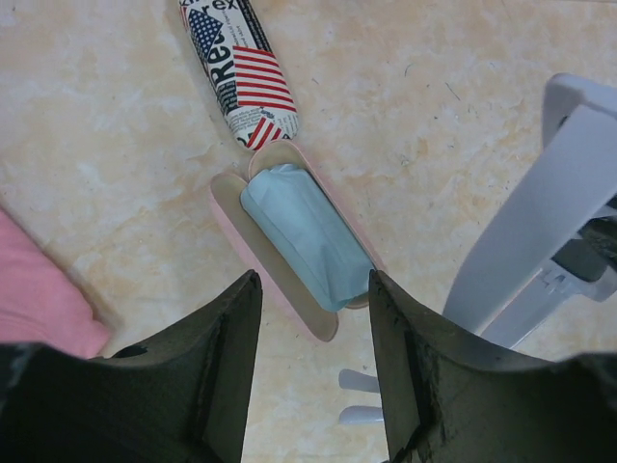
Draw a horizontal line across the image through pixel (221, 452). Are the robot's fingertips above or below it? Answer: The robot's fingertips appear above pixel (221, 452) in the image.
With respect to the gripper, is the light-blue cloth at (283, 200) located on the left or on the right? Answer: Easy: left.
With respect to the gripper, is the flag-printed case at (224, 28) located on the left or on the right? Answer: Easy: left.
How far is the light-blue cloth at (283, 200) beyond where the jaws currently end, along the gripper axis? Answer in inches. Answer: 6.0 inches or so.
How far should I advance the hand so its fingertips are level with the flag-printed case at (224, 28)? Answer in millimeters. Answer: About 243 millimeters along the axis.
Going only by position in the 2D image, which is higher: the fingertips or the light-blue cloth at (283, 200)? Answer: The light-blue cloth at (283, 200) is higher in the 2D image.
